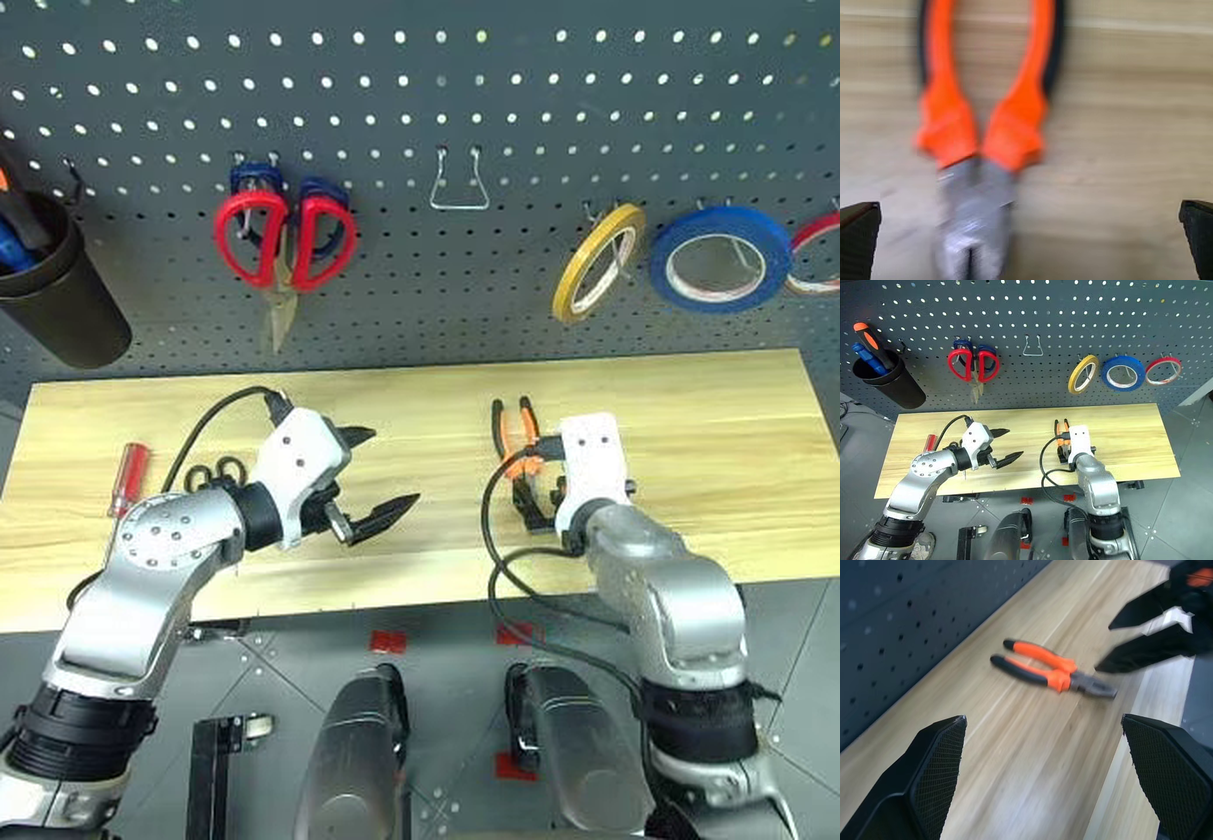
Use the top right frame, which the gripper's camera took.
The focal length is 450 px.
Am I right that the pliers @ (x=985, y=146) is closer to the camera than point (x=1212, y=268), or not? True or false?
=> false
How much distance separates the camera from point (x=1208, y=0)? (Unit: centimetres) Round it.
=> The camera is 19 cm from point (x=1208, y=0).
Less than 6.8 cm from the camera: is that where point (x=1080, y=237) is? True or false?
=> false
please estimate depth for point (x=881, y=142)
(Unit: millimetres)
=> Point (x=881, y=142) sits about 167 mm away.
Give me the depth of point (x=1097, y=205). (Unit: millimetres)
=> Close to 162 mm.
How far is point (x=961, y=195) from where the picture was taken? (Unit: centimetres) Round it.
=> 15 cm or so.
